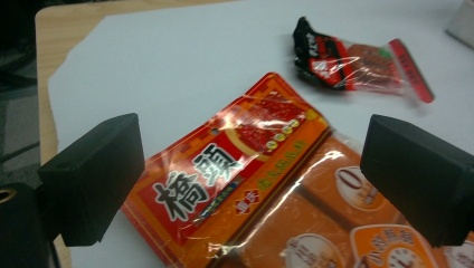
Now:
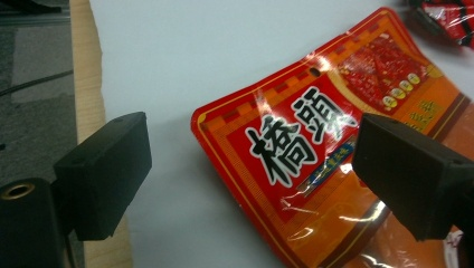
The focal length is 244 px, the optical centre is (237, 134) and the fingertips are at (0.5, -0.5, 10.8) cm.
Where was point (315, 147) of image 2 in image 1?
[208, 189]
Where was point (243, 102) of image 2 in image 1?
[153, 165]
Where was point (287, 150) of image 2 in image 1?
[186, 194]
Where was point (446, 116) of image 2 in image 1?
[309, 151]
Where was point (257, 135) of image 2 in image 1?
[163, 187]
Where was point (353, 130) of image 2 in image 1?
[240, 171]
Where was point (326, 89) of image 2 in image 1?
[223, 143]
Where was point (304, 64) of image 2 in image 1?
[207, 126]
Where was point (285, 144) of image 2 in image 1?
[185, 190]
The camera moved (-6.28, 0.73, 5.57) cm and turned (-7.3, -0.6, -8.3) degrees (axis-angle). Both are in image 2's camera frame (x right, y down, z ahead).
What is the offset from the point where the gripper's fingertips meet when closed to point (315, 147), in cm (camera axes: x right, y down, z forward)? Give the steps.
Match in image 1: (208, 189)
Lens distortion: small
Without the rotation = (208, 189) rotated by (7.3, 0.6, 8.3) degrees = (206, 153)
Disparity in x = 206 - 315 = -109 px
Pixels from centre = 206 - 237 = -31 px
Depth = (focal length × move right - pixels from centre × move ahead) / disparity = (244 × (-6.28) - (-31) × 5.57) / (-109) = (-1532.32 - (-172.67)) / (-109) = -1359.65 / (-109) = 12.5 cm
Right of the camera = (x - centre x) × depth / focal length = (315 - 237) × 12.5 / 244 = 4.0 cm
Down from the camera = (y - centre y) × depth / focal length = (147 - 134) × 12.5 / 244 = 0.7 cm
From the fingertips = (right, down, depth) - fingertips = (4.0, 0.7, 12.5) - (0.5, -0.5, 10.8) = (3.5, 1.2, 1.7) cm
If I closed now, would that point be between the fingertips? maybe
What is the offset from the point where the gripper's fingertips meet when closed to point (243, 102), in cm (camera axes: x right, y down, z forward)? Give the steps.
Match in image 1: (153, 165)
Lens distortion: small
Without the rotation = (153, 165) rotated by (7.3, 0.6, 8.3) degrees = (155, 122)
Disparity in x = 155 - 243 = -88 px
Pixels from centre = 155 - 237 = -82 px
Depth = (focal length × move right - pixels from centre × move ahead) / disparity = (244 × (-6.28) - (-82) × 5.57) / (-88) = (-1532.32 - (-456.74)) / (-88) = -1075.58 / (-88) = 12.2 cm
Right of the camera = (x - centre x) × depth / focal length = (243 - 237) × 12.2 / 244 = 0.3 cm
Down from the camera = (y - centre y) × depth / focal length = (102 - 134) × 12.2 / 244 = -1.6 cm
From the fingertips = (right, down, depth) - fingertips = (0.3, -1.6, 12.2) - (0.5, -0.5, 10.8) = (-0.2, -1.1, 1.4) cm
If I closed now, would that point be between the fingertips? no
